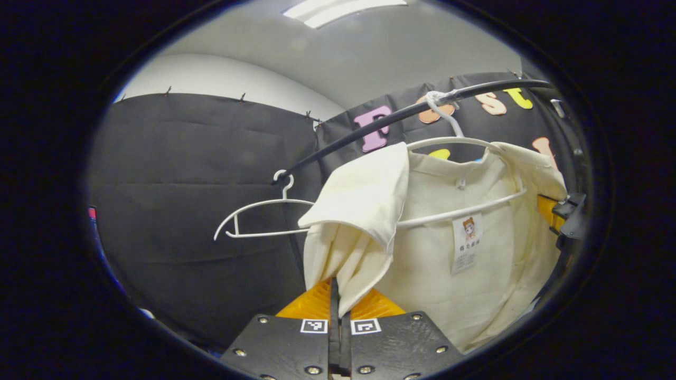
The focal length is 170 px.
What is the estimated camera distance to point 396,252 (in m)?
0.182

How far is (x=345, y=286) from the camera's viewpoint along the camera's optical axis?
0.114 m

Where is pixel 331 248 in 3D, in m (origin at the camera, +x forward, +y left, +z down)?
(0.138, 0.005, 0.055)

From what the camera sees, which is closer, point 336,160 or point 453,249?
point 453,249

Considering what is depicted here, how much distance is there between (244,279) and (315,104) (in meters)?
2.398

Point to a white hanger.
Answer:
(459,140)

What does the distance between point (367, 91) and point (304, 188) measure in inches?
92.70

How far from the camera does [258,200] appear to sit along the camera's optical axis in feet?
2.760

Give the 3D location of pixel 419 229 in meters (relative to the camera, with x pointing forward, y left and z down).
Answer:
(0.181, -0.097, 0.050)

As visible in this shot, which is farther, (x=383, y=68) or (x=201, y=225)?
(x=383, y=68)

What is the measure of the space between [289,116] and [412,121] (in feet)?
3.171

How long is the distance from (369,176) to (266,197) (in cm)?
84.3

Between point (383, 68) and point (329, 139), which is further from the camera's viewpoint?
point (383, 68)

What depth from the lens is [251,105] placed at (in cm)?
99.8

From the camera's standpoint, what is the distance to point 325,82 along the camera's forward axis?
211.1 cm

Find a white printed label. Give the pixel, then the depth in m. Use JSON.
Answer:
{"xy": [466, 243], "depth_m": 0.165}

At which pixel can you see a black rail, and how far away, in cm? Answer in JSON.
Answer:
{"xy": [372, 127], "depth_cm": 28.2}

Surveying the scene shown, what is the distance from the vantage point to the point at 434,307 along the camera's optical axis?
14.8 centimetres

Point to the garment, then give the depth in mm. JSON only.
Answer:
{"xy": [438, 243], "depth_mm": 174}

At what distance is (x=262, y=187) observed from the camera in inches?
34.93

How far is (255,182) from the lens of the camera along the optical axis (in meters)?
0.866
